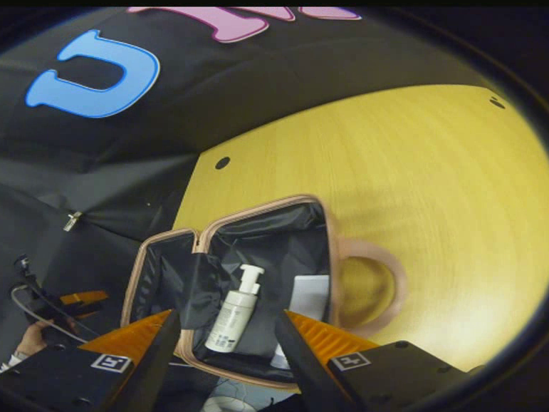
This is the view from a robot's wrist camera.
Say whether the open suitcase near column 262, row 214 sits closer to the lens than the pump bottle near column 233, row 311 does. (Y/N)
N
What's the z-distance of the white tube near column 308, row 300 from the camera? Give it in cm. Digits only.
23.7
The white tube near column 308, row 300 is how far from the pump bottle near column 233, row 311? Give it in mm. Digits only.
97
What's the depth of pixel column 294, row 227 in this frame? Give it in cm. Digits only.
30.3
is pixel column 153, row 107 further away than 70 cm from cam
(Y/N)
N
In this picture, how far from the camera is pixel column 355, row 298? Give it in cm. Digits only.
23.6
